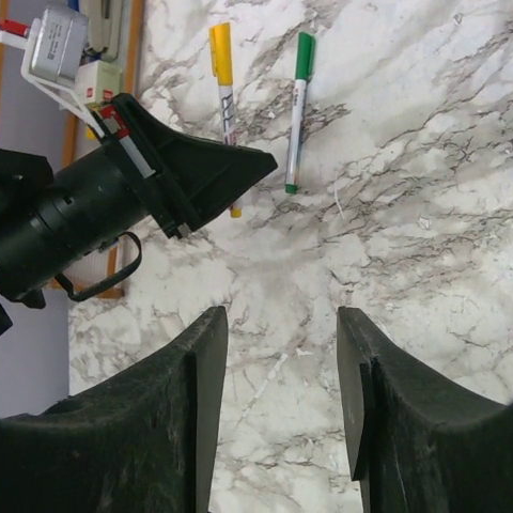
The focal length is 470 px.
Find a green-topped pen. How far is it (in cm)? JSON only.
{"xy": [306, 40], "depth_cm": 40.3}
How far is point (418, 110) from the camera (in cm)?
34.1
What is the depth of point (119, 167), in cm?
28.7
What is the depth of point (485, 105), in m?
0.309
